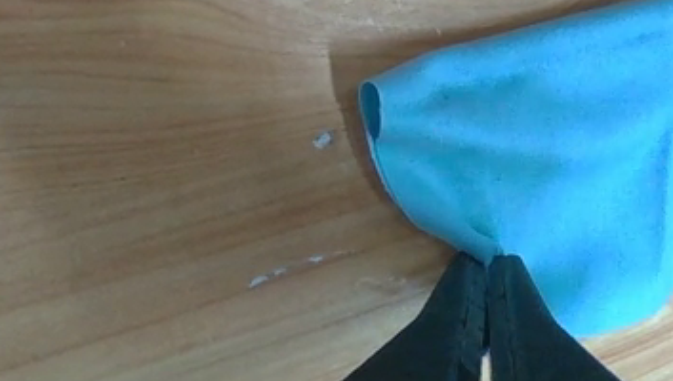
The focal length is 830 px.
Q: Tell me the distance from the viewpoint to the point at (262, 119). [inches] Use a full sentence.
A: Measured from the camera, the point at (262, 119) is 5.0 inches away.
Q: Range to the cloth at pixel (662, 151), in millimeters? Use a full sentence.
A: The depth of the cloth at pixel (662, 151) is 147 millimeters.
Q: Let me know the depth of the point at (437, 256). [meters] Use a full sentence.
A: The range from the camera to the point at (437, 256) is 0.148 meters.
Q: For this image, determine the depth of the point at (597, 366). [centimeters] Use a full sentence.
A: The point at (597, 366) lies at roughly 9.0 centimeters from the camera.
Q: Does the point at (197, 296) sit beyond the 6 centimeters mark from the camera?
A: Yes
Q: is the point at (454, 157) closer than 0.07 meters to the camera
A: No
